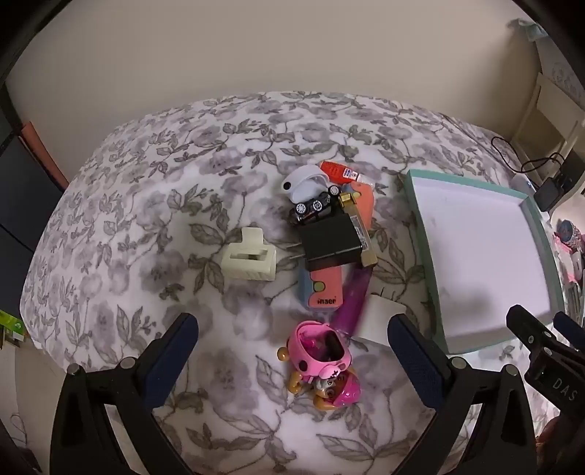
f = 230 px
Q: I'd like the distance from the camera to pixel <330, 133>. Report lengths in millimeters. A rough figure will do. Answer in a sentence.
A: The camera sees pixel <330, 133> at a depth of 335 mm.
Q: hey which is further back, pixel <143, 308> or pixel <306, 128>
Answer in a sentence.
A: Comparing pixel <306, 128> and pixel <143, 308>, the more distant object is pixel <306, 128>.
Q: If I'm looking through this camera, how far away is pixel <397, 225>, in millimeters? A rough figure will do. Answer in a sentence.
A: The camera sees pixel <397, 225> at a depth of 253 mm.
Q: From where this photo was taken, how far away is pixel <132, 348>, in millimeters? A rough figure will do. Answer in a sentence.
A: The estimated depth of pixel <132, 348> from the camera is 202 mm.
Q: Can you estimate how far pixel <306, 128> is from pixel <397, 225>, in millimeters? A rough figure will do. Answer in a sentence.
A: Between pixel <397, 225> and pixel <306, 128>, the distance is 238 mm.
